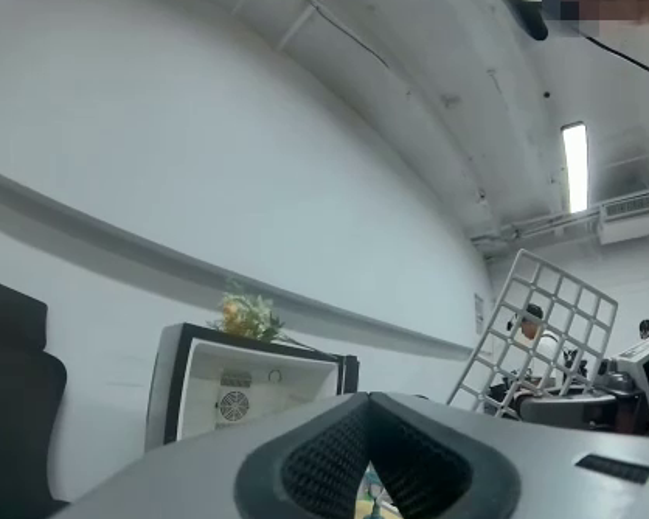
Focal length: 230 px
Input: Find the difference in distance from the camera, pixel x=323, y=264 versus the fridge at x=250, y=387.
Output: 0.67 m
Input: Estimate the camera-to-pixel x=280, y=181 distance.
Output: 1.28 m
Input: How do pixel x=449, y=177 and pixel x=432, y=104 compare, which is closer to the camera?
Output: Pixel x=432, y=104
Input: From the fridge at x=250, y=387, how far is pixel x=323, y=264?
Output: 0.79 m
